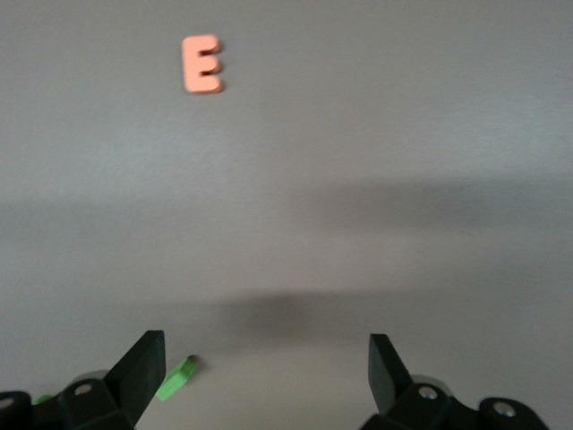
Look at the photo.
Which way, and how far, should the hand shift sideways to be centered on the small pink letter at <200, 64>?
4.4 centimeters to the left
Ignoring left-right and up-down, how far ahead of the fingers along the tool axis is the small pink letter at <200, 64>?
6.0 centimeters
